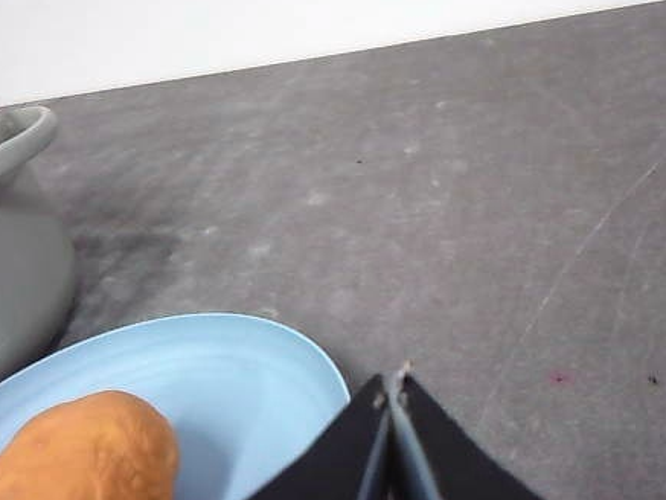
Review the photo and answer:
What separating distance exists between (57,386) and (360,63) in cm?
48.1

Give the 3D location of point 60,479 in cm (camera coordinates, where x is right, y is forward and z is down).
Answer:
(-8.6, 22.8, 7.3)

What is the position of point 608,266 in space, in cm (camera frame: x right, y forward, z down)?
(13.9, 33.6, 0.8)

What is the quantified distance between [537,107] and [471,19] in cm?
23.4

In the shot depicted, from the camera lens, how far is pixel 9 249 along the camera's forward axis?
1.156 ft

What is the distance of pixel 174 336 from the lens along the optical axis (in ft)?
1.15

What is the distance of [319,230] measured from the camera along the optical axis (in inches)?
17.43

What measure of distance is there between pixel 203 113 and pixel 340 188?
0.27m

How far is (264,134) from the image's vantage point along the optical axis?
60.9 cm

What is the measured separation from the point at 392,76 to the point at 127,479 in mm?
502

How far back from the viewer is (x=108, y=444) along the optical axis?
0.790 ft

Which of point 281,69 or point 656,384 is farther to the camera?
point 281,69

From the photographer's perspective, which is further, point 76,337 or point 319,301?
point 76,337

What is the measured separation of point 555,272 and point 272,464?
0.17 m

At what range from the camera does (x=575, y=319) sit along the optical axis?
311 mm

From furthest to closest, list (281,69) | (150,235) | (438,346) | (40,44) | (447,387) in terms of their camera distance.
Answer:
(40,44) → (281,69) → (150,235) → (438,346) → (447,387)

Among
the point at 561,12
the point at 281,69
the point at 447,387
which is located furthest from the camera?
the point at 281,69

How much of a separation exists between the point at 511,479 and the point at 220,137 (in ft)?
1.86

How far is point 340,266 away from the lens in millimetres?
401

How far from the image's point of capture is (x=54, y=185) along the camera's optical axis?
0.62 meters

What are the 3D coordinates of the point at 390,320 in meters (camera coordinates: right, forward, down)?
(0.029, 0.347, 0.036)

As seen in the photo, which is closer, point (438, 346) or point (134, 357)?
point (438, 346)

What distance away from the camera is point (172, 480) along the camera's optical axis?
10.08 inches
